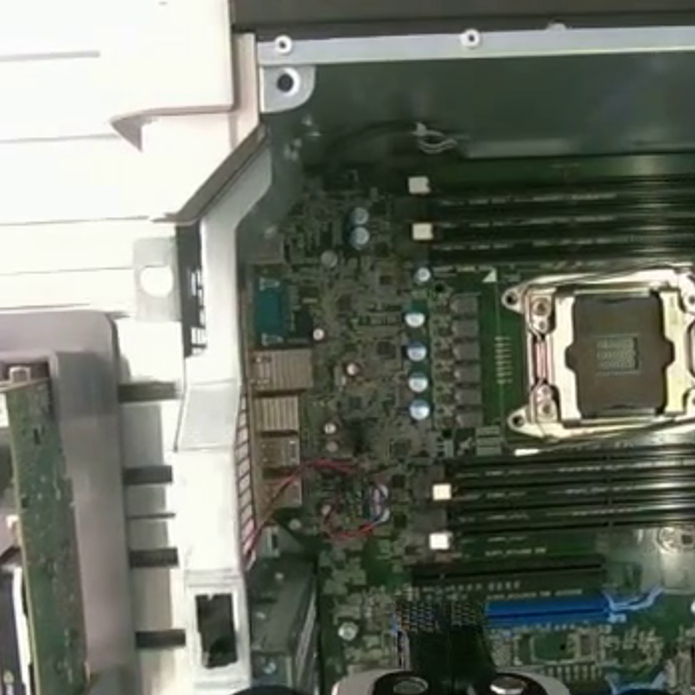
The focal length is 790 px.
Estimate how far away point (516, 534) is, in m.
0.361
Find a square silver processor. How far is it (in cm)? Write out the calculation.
Position in the image: (616, 342)
Endpoints: (609, 274), (620, 429)
Apparent span = √((620 - 609)² + (429 - 274)²) = 155 px
Real span ≈ 7.1 cm
Depth = focal length · real span / apparent span = 790 · 7.1 / 155 = 36.2 cm
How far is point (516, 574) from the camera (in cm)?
36.1
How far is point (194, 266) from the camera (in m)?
0.224
